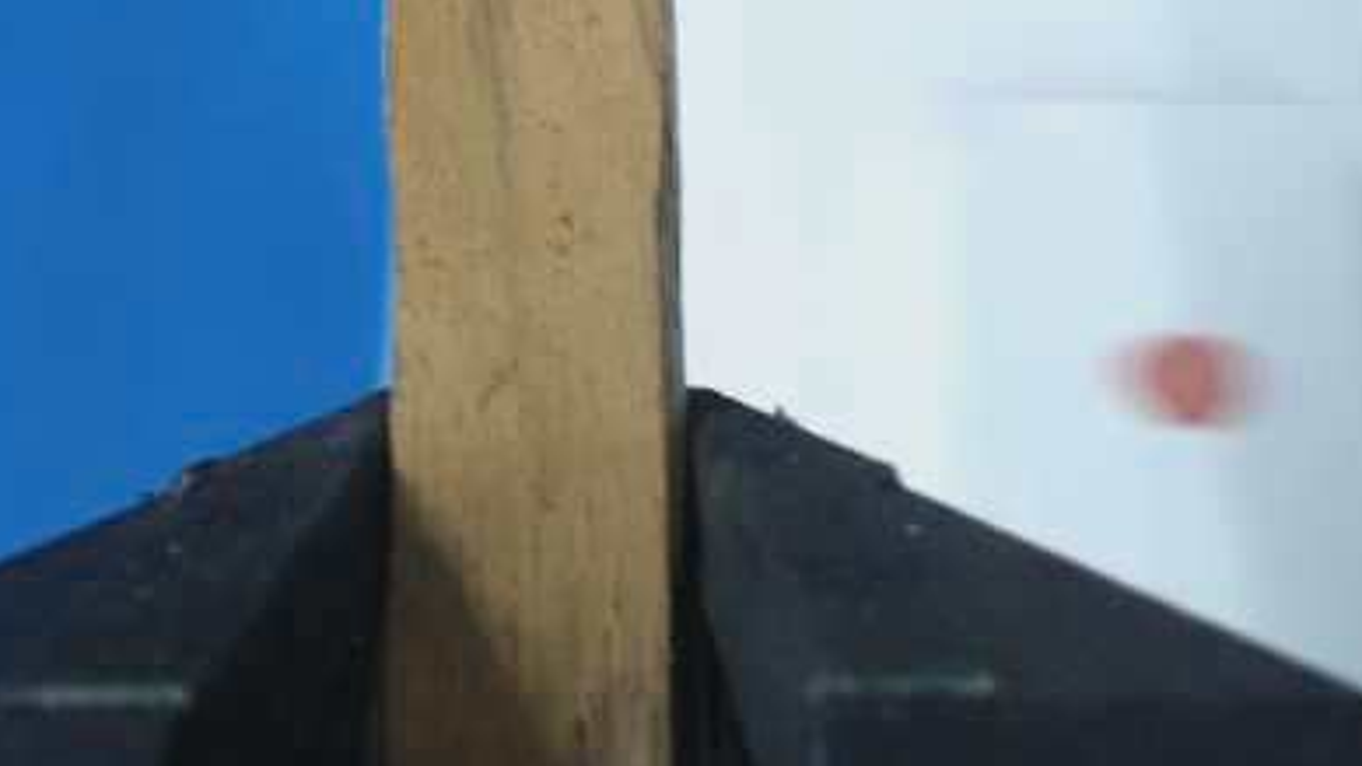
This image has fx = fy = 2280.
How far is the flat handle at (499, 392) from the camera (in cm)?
13.7
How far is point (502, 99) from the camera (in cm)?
14.1
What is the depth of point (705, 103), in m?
0.364
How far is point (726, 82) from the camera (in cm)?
36.6
